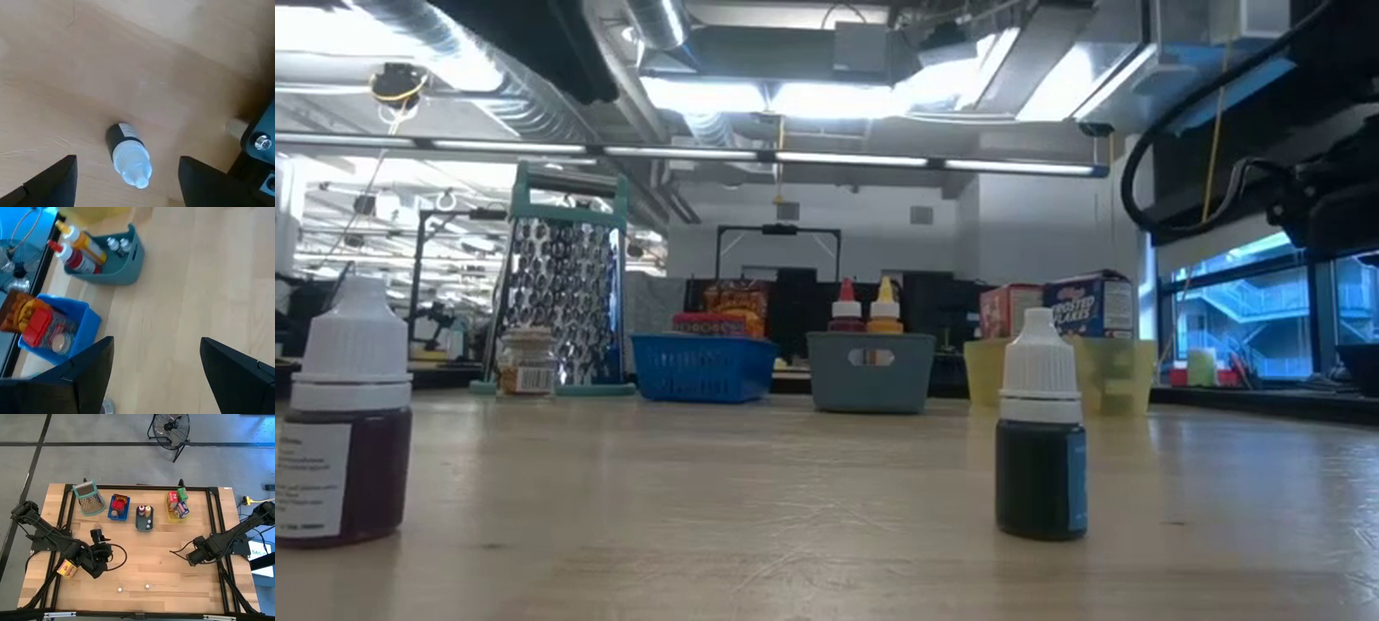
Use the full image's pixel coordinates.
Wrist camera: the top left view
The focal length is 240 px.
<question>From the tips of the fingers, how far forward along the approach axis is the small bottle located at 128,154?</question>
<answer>0.3 inches or so.</answer>
